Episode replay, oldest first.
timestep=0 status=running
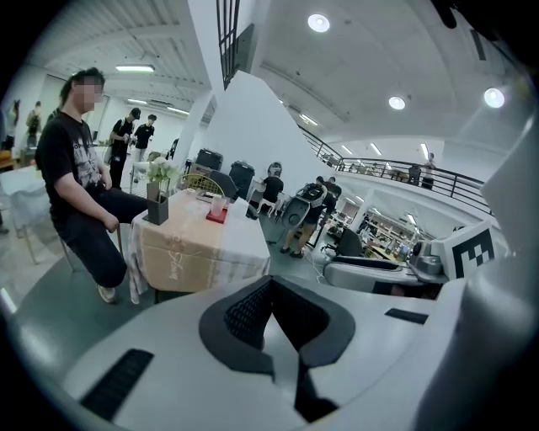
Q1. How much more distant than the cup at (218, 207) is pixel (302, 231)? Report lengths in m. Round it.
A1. Estimated 1.2m.

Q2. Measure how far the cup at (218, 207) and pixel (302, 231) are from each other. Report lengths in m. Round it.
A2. It's about 1.4m.

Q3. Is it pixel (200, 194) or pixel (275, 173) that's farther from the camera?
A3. It would be pixel (275, 173).

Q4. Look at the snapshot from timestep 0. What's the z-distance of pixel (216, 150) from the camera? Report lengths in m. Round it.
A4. I'd say 3.0m.

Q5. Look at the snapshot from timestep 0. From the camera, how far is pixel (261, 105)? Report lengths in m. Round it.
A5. It's 2.9m away.

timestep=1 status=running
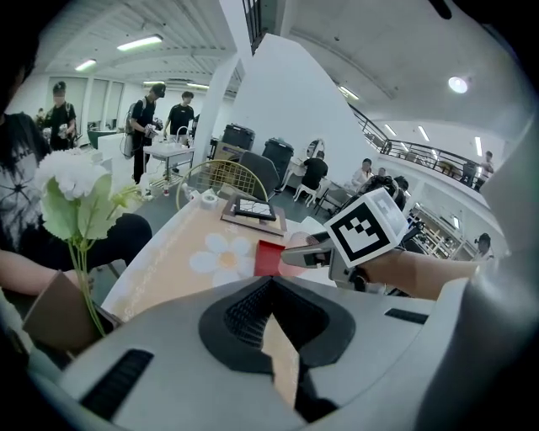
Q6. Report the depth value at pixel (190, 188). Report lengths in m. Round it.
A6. Roughly 0.6m from the viewpoint.

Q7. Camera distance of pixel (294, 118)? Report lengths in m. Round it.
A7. Somewhere near 2.5m.

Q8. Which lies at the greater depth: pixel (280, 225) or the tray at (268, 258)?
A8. pixel (280, 225)

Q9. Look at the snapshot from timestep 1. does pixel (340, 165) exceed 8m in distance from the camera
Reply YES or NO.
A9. NO

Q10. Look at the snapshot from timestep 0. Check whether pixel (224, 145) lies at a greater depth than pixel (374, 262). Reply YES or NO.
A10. YES

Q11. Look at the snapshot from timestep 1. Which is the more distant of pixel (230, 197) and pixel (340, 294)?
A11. Pixel (230, 197), it's more distant.

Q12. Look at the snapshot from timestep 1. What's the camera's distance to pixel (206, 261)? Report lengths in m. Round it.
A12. Looks like 0.3m.

